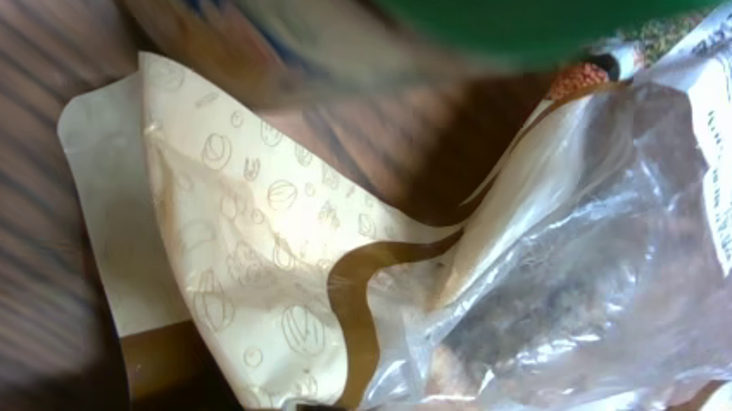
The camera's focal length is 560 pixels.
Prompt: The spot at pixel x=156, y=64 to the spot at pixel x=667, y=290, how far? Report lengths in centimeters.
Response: That's roughly 13.3 centimeters.

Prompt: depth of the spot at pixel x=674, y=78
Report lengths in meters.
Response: Somewhere near 0.142 meters.

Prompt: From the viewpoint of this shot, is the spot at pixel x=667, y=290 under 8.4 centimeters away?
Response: no

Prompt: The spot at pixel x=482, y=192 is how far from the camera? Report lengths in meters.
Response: Looks like 0.142 meters.

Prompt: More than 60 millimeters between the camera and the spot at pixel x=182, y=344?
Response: yes

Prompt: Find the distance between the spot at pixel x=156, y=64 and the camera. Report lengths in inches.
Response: 3.7 inches from the camera.

